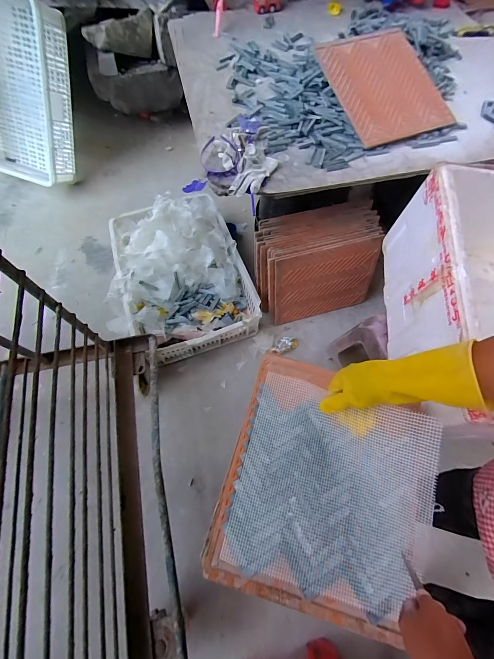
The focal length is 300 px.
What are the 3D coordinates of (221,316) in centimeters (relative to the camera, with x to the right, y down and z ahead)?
(-8.5, -4.2, 99.0)

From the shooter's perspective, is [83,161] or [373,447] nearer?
[373,447]

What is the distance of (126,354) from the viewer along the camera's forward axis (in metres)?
0.828

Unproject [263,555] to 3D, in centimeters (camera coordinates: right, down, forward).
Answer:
(2.4, 33.4, 44.0)

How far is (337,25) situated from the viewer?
1.015m

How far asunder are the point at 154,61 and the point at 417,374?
4.543 ft

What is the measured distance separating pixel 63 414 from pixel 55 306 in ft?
1.651

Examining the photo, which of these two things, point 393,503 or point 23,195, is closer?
point 393,503

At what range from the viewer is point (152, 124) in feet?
4.350

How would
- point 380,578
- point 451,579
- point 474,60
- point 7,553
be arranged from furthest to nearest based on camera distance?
1. point 474,60
2. point 451,579
3. point 7,553
4. point 380,578

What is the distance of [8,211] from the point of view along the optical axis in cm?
114.3

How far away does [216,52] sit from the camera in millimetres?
882

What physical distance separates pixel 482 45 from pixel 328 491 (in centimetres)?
151.9

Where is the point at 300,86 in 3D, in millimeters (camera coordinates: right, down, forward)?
(149, -669, 819)

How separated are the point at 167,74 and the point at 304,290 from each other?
962 millimetres

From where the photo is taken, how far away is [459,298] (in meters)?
0.501

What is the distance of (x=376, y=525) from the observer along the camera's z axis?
458mm

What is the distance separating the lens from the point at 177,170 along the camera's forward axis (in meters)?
1.236

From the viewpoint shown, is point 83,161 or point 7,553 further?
point 83,161

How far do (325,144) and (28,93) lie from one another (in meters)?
1.077

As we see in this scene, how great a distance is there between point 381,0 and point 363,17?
13.4cm

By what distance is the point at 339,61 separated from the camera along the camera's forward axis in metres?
0.791

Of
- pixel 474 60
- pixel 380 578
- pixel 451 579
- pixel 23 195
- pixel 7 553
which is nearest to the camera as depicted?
pixel 380 578
